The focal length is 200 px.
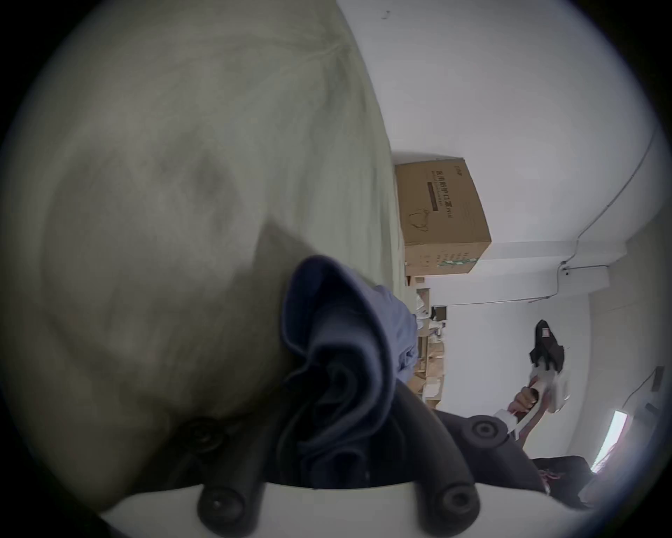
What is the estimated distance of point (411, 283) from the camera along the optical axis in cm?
150.3

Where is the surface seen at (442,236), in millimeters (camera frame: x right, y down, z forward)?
(548, -170, 923)

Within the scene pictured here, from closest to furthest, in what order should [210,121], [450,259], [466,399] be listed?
[210,121] → [450,259] → [466,399]

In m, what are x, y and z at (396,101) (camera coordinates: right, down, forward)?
(0.296, -0.828, 0.722)

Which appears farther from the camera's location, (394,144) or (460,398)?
(460,398)

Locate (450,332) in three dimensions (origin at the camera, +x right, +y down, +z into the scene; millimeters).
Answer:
(2045, 1110, 3069)

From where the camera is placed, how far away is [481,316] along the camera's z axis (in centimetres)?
293.5

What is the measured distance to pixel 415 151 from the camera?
102.7 cm

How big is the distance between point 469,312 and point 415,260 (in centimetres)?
283.9

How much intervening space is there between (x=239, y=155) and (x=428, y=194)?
1.16 meters

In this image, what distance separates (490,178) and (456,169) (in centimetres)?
39.2

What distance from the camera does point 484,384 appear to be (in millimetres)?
2603

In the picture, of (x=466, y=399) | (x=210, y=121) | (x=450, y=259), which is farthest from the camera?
(x=466, y=399)

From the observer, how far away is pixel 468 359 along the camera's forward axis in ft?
9.31

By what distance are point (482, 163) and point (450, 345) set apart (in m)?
3.08

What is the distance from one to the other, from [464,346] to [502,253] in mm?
1862

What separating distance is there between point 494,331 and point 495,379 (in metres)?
0.93

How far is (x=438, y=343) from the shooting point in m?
2.71

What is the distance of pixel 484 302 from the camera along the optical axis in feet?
9.41

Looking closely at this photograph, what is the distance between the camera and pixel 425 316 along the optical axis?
103.5cm

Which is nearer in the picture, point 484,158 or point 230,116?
point 230,116

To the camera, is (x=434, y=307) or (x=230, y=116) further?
(x=434, y=307)

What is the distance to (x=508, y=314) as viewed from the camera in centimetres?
275.6
